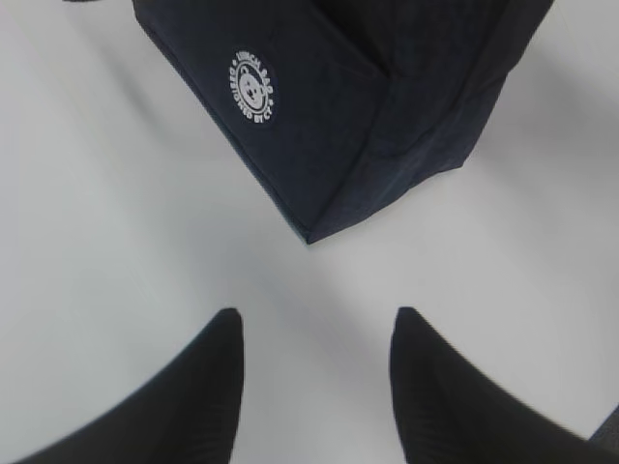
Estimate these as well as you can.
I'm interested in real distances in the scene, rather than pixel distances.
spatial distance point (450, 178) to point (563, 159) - 9 cm
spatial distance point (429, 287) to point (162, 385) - 24 cm
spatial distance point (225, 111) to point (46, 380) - 18 cm
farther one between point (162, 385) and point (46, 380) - point (46, 380)
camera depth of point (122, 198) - 30 cm
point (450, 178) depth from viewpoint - 33 cm
